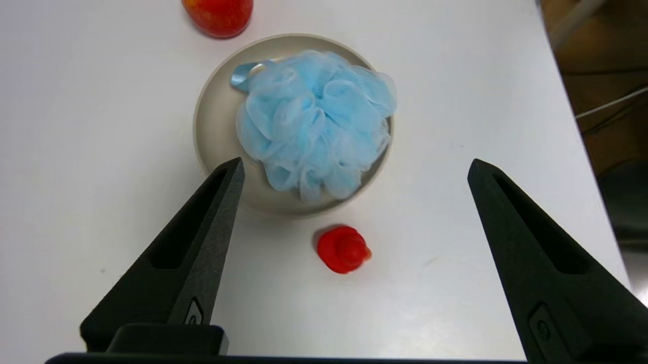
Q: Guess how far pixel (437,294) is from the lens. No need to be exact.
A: 13 inches
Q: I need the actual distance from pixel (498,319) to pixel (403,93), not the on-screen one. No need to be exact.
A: 11 inches
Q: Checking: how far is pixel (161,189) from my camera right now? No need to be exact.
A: 14 inches
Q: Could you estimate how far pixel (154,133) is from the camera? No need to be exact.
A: 15 inches
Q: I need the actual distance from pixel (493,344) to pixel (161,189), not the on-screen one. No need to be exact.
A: 15 inches
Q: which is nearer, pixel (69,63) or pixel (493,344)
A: pixel (493,344)
